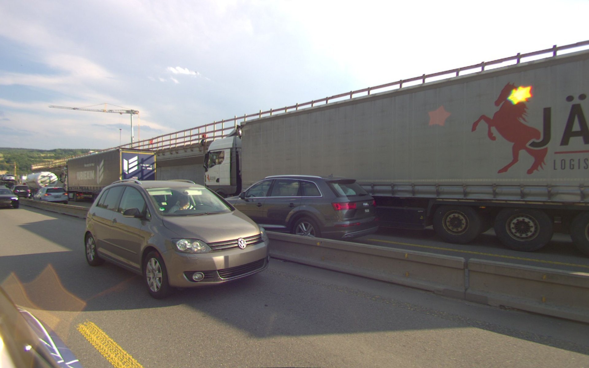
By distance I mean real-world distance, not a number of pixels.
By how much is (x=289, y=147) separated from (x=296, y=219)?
441 centimetres

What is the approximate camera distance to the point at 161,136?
3064 cm

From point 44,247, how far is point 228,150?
7.32 meters

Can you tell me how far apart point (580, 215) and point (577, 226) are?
0.79 feet

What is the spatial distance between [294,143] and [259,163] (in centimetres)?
187

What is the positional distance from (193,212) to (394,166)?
5472 mm

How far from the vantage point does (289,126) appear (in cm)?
1083

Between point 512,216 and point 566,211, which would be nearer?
point 566,211

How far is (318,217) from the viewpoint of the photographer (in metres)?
6.62

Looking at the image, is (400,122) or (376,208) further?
(400,122)

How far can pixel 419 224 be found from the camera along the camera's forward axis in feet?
26.1

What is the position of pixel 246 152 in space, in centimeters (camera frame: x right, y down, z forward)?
(-174, -118, 1240)

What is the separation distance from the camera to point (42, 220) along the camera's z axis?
1404cm

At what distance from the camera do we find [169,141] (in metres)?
29.7

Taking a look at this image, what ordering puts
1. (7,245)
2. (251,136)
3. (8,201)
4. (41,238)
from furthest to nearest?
(8,201)
(251,136)
(41,238)
(7,245)

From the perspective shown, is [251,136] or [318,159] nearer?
[318,159]

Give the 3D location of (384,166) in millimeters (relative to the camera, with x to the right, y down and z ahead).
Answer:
(2642, -446, 8535)

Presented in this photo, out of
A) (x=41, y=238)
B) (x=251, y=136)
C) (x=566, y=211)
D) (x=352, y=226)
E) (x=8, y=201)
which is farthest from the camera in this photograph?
(x=8, y=201)

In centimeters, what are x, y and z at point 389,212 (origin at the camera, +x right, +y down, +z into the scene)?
(211, 61, 650)

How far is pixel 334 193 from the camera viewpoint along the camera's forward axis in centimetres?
666

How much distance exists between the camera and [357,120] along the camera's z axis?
9127 millimetres

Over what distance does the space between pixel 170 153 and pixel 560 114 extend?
29158 millimetres

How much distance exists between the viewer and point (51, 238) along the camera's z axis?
8.79 meters
